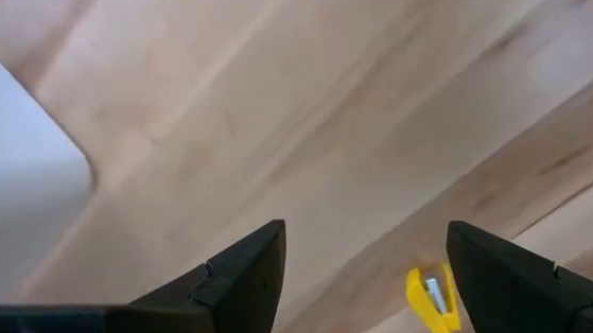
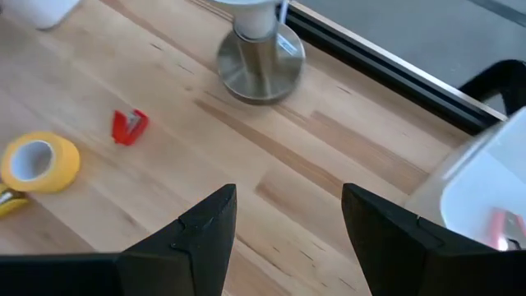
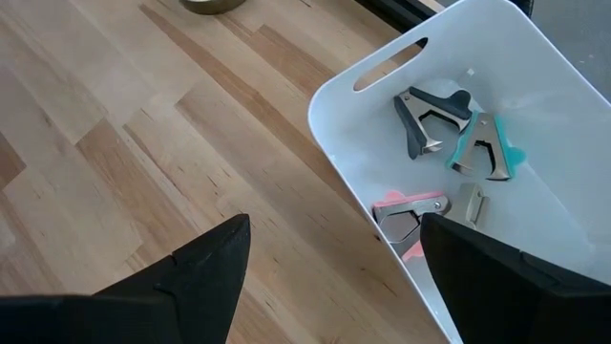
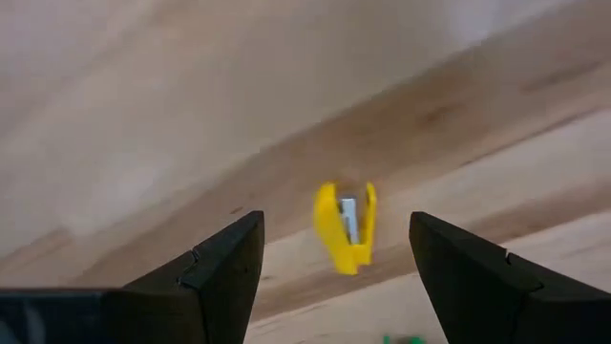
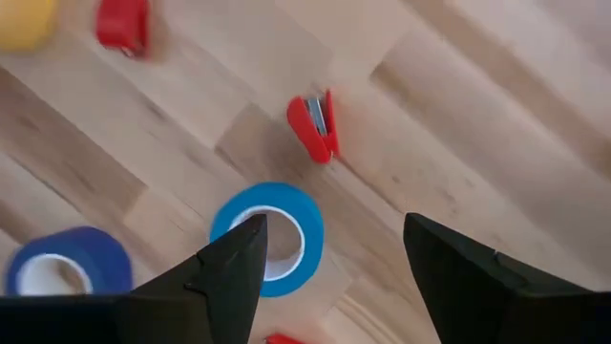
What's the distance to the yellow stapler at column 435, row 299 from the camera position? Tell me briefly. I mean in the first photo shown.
It's 0.191 metres away.
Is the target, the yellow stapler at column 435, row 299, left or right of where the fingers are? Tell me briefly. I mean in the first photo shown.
Going by the photo, right.
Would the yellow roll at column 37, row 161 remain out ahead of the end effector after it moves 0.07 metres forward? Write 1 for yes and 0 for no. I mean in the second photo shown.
1
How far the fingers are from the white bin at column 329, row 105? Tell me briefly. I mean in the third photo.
Around 0.104 metres, I'd say.
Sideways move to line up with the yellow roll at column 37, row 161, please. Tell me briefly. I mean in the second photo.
My estimate is 0.260 metres left.
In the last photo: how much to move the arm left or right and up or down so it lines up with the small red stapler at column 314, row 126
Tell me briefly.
Approximately 0.009 metres left and 0.020 metres up.
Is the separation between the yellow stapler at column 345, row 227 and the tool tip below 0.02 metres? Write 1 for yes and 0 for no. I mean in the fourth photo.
0
